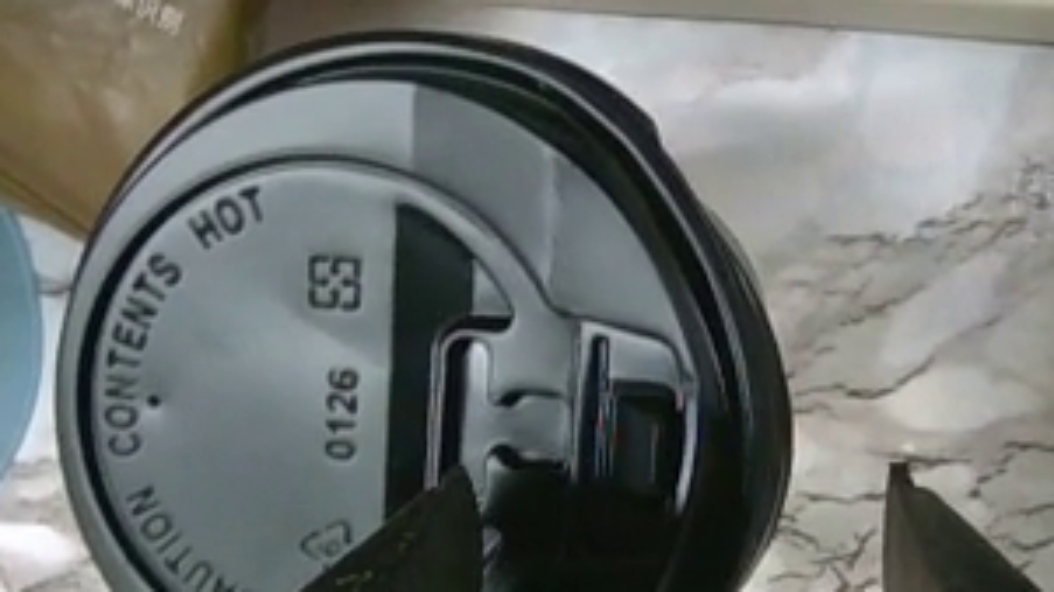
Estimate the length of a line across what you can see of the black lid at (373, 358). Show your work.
True size ≈ 8.6 cm
Endpoints: (90, 253), (776, 508)
Apparent size = √((776 - 90)² + (508 - 253)²) = 732 px
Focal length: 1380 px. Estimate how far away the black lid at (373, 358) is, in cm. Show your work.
Depth = focal length · true size / apparent size = 1380 · 8.6 / 732 = 16.2 cm
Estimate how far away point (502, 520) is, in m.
0.157
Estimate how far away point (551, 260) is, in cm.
15.1
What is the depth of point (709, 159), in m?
0.267
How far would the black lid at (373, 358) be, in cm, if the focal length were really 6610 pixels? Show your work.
Depth = focal length · true size / apparent size = 6610 · 8.6 / 732 = 77.7 cm
